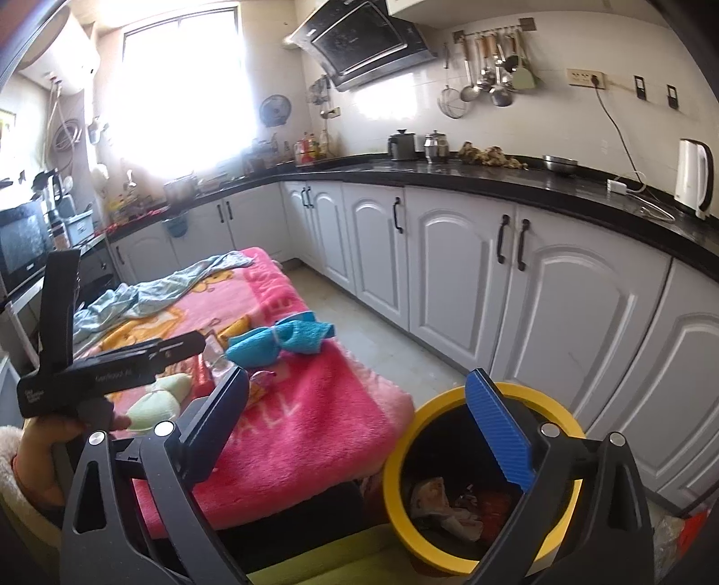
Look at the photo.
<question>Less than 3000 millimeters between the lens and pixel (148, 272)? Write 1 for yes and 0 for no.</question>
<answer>1</answer>
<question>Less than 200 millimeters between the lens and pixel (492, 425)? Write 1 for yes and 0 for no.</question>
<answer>1</answer>
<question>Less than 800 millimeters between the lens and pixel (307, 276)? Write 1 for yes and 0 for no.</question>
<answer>0</answer>
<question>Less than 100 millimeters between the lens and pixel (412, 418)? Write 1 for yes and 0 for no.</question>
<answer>0</answer>
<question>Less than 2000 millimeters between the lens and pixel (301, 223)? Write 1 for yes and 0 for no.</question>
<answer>1</answer>
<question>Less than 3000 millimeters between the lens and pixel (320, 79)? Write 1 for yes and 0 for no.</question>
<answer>1</answer>
